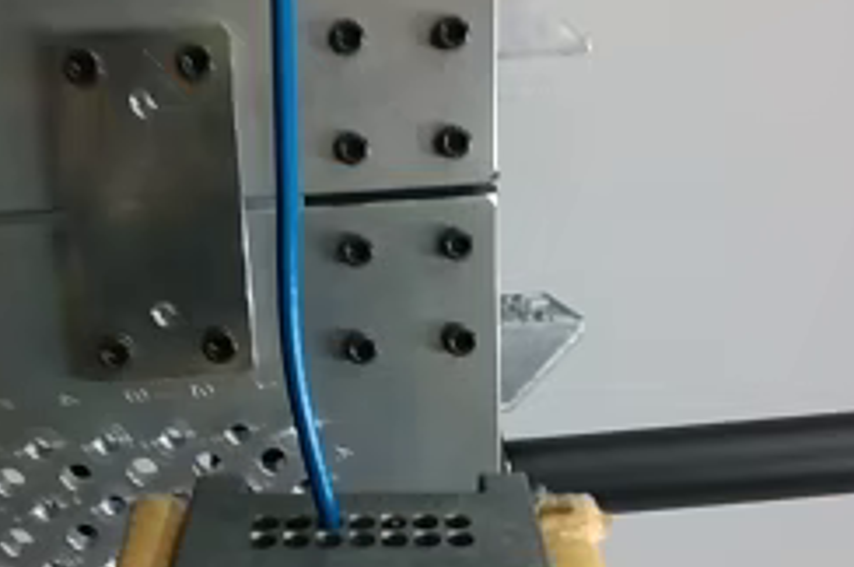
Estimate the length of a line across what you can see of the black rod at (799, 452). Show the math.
True size ~ 2.8 cm
Opposite edges: (797, 417), (803, 494)
Size in pixels = sqrt((803 - 797)**2 + (494 - 417)**2) = 77 px
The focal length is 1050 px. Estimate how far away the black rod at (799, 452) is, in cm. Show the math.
Distance = focal length * true size / size in pixels = 1050 * 2.8 / 77 = 38.2 cm
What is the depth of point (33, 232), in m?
0.304
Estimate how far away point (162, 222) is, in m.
0.303
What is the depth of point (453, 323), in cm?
32.2
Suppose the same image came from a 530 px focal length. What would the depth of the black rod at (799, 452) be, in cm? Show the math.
Distance = focal length * true size / size in pixels = 530 * 2.8 / 77 = 19.3 cm
